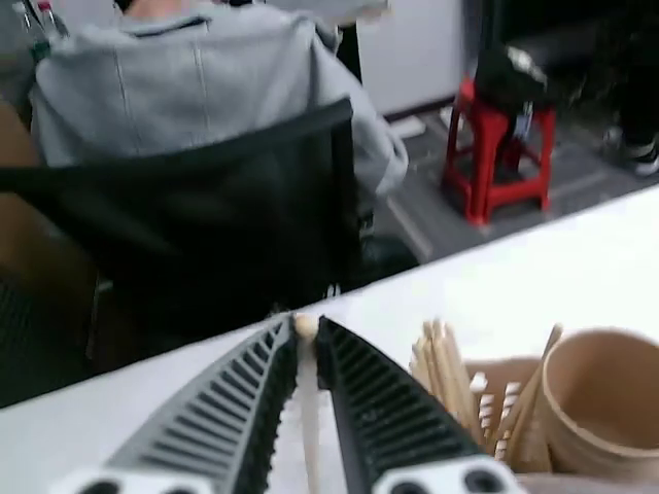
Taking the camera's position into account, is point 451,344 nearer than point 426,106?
Yes

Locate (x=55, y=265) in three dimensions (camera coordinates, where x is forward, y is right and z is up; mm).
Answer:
(1219, -718, -46)

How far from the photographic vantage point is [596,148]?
193.8cm

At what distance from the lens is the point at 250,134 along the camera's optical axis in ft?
1.98

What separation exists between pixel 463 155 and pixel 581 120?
0.66 m

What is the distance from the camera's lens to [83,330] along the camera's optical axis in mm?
1268

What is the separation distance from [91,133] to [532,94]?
1216 mm

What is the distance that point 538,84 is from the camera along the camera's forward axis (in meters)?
1.41

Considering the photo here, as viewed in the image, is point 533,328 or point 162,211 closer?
point 533,328

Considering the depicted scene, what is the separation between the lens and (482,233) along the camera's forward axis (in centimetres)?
169.2

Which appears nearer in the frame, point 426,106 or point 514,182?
point 514,182

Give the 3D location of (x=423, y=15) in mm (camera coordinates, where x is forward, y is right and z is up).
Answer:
(2015, 404, 998)

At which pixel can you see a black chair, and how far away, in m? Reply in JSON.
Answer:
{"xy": [207, 227], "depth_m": 0.714}

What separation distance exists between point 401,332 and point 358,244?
346 mm

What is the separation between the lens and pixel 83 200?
62.8 centimetres

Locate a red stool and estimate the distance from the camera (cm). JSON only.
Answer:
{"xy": [483, 154], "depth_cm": 148.9}

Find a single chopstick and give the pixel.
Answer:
[310, 422]

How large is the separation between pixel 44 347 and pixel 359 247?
0.76 metres

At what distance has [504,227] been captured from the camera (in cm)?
169.2

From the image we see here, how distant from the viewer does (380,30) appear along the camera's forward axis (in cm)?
199.4
